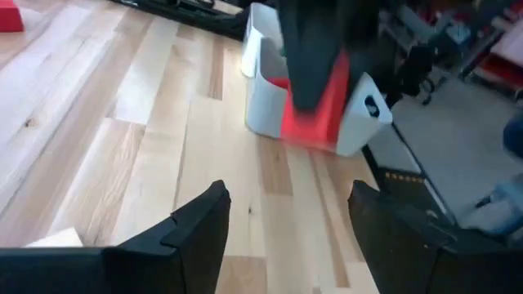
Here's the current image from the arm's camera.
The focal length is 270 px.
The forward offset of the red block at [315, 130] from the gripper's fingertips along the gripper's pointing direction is 5.6 centimeters.
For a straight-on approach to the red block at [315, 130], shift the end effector 2.1 centimeters right and 1.2 centimeters up.
